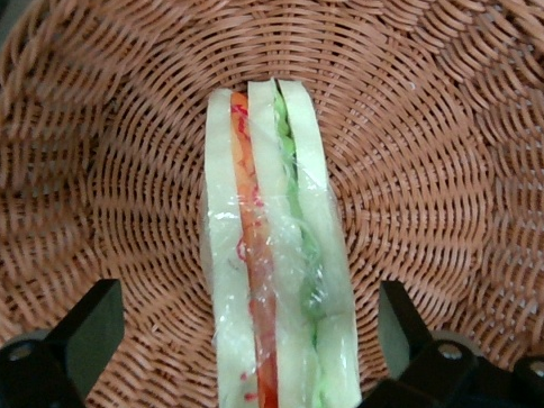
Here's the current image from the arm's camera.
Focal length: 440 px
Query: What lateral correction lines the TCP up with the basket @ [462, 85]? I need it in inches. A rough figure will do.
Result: right by 4
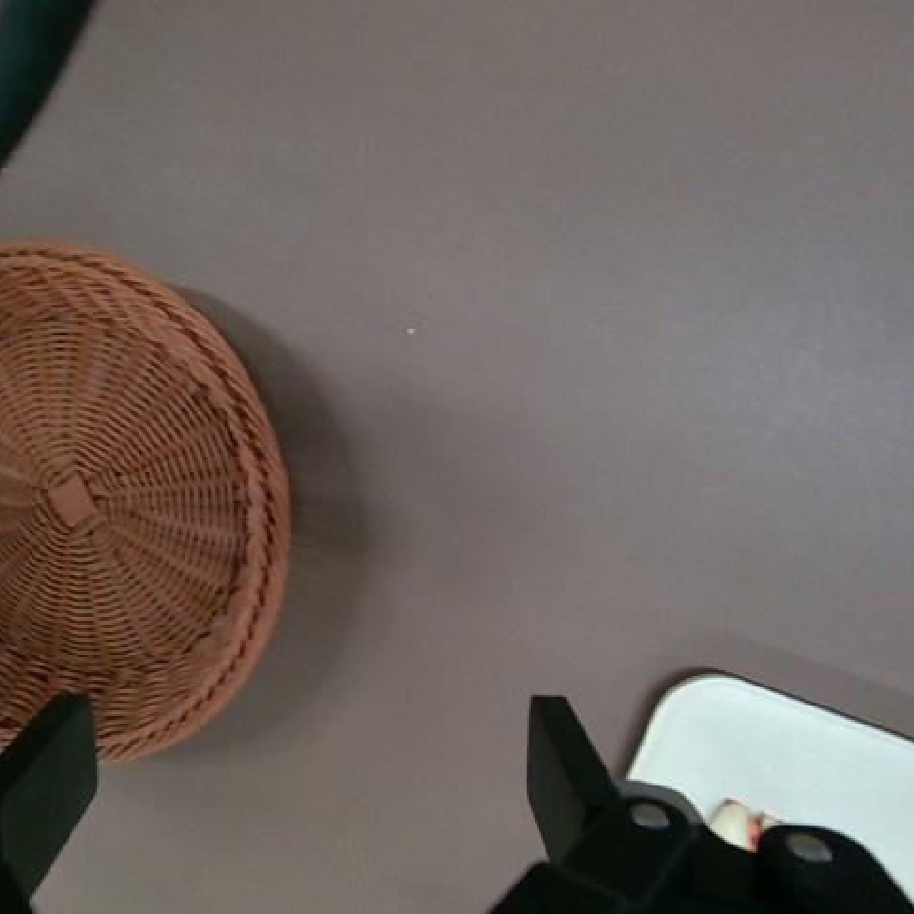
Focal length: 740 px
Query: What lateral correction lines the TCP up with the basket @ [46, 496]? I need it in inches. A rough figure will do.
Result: left by 7
